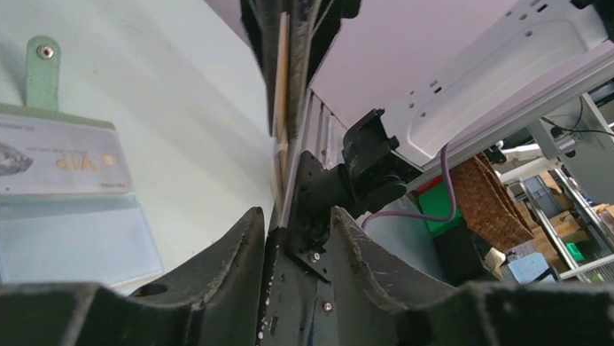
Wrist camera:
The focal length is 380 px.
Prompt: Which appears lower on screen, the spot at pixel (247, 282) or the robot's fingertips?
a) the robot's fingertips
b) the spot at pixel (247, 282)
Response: b

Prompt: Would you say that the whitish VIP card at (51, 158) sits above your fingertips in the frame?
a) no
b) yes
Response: b

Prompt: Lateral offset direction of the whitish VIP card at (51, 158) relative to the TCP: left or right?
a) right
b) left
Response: b

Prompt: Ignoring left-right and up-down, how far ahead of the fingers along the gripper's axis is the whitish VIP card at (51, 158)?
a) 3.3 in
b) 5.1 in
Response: a

